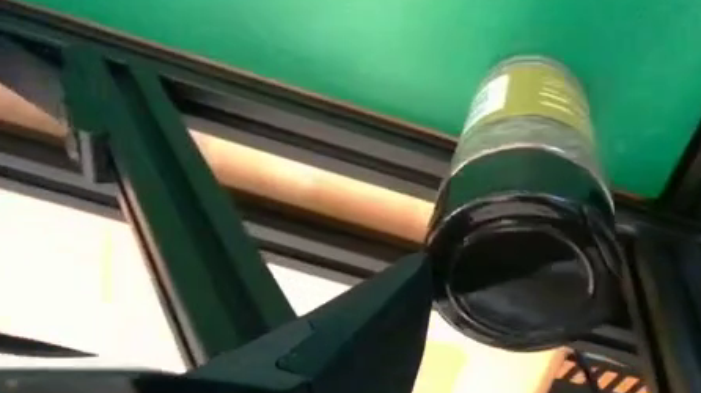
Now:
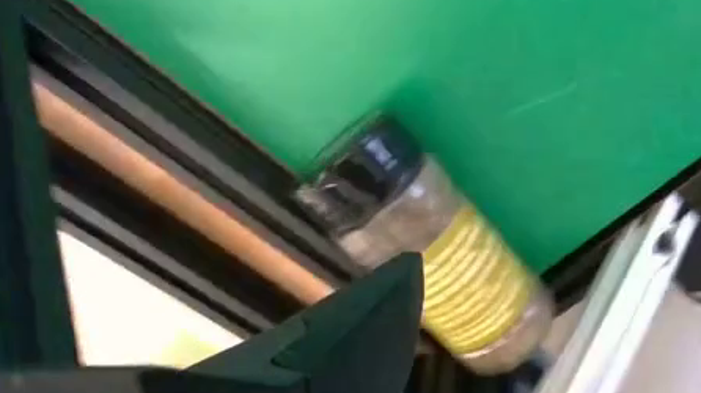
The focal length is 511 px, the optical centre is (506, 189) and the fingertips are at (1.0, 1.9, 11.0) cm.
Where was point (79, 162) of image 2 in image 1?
[253, 196]
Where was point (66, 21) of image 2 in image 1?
[201, 73]
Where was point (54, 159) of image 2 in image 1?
[236, 202]
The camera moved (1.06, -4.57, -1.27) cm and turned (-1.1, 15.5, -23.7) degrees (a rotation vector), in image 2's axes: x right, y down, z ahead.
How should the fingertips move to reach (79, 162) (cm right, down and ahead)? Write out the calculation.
Match in image 1: (253, 196)
Lens distortion: small
Without the rotation = (253, 196) rotated by (1.1, -15.5, 23.7) degrees = (78, 32)
Parallax in y = 32 - 162 = -130 px
Pixels from centre = 32 - 189 = -157 px
Depth = (focal length · move down - pixels from centre · move ahead) / parallax = (511 · (-4.57) - (-157) · (-1.27)) / (-130) = (-2335.27 - 199.39) / (-130) = -2534.66 / (-130) = 19.5 cm
Right of the camera ≈ -16.5 cm
Down from the camera ≈ -1.0 cm
Offset = (right, down, depth) - fingertips = (-16.5, -1.0, 19.5) - (1.0, 1.9, 11.0) = (-17.5, -2.9, 8.5) cm
Is that point where the fingertips would close? no
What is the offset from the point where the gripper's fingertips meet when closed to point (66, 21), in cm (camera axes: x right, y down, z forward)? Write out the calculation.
Match in image 1: (201, 73)
Lens distortion: small
Without the rotation = (201, 73) rotated by (1.1, -15.5, 23.7) degrees = (73, -135)
Parallax in y = -135 - 21 = -156 px
Pixels from centre = -135 - 189 = -324 px
Depth = (focal length · move down - pixels from centre · move ahead) / parallax = (511 · (-4.57) - (-324) · (-1.27)) / (-156) = (-2335.27 - 411.48) / (-156) = -2746.75 / (-156) = 17.6 cm
Right of the camera ≈ -15.4 cm
Down from the camera ≈ -5.9 cm
Offset = (right, down, depth) - fingertips = (-15.4, -5.9, 17.6) - (1.0, 1.9, 11.0) = (-16.4, -7.8, 6.6) cm
Is that point where the fingertips would close? no
